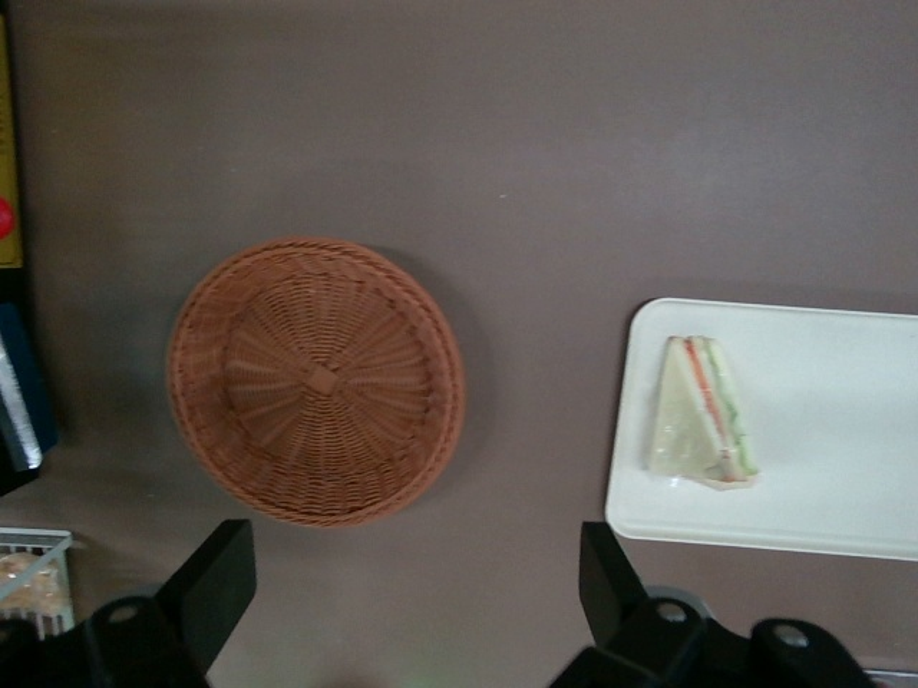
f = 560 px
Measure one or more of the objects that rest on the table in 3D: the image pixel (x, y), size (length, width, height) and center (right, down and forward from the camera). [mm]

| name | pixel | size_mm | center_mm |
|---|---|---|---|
| brown wicker basket | [316, 381] | [284, 279, 58] | [-139, 39, 562] |

